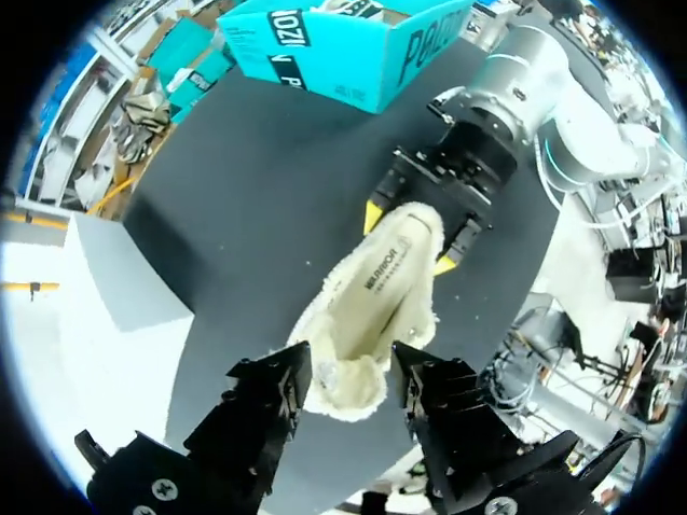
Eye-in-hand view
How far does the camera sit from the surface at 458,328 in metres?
It's roughly 0.259 m from the lens.
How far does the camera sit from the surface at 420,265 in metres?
It's roughly 0.240 m from the lens.
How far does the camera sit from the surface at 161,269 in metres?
It's roughly 0.285 m from the lens.
